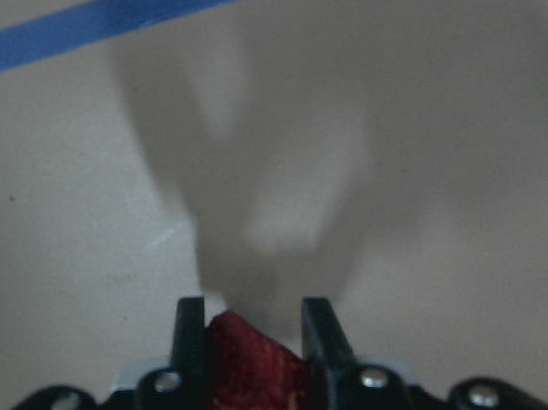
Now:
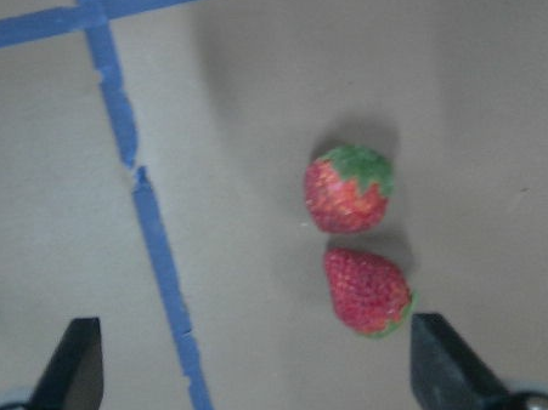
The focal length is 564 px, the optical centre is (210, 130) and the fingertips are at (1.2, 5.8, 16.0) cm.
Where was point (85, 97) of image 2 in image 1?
[524, 33]
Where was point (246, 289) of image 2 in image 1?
out of view
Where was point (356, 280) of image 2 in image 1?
out of view
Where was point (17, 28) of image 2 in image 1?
out of view
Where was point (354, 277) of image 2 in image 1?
out of view
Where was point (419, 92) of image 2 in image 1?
out of view
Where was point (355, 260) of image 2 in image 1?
out of view
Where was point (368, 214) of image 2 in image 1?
out of view
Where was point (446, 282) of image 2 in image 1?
out of view
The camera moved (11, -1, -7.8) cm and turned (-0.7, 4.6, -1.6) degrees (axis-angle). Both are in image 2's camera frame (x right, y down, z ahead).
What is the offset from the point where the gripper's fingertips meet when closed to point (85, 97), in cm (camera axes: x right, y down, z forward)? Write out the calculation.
In image 1: (524, 33)
Lens distortion: small
Corrected for the turn = (524, 33) rotated by (0.7, -4.6, 1.6) degrees = (470, 38)
Shift in x = 470 - 85 = 385 px
Pixels from centre = 470 - 210 = 260 px
Depth = (focal length × move right - pixels from centre × move ahead) / shift = (564 × 11 - 260 × (-7.8)) / 385 = (6204 - (-2028)) / 385 = 8232 / 385 = 21.4 cm
Right of the camera = (x - centre x) × depth / focal length = (85 - 210) × 21.4 / 564 = -4.7 cm
Down from the camera = (y - centre y) × depth / focal length = (97 - 130) × 21.4 / 564 = -1.3 cm
Offset = (right, down, depth) - fingertips = (-4.7, -1.3, 21.4) - (1.2, 5.8, 16.0) = (-5.9, -7.1, 5.4) cm
Would closing now pinch that exact spot? no
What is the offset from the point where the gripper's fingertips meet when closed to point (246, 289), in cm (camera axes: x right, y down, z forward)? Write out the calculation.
In image 1: out of view, so can't triangulate
Depth ≈ 24.3 cm
Right of the camera = (x - centre x) × depth / focal length = (246 - 210) × 24.3 / 564 = 1.6 cm
Down from the camera = (y - centre y) × depth / focal length = (289 - 130) × 24.3 / 564 = 6.9 cm
Offset = (right, down, depth) - fingertips = (1.6, 6.9, 24.3) - (1.2, 5.8, 16.0) = (0.4, 1.1, 8.3) cm
Would closing now pinch that exact spot? no
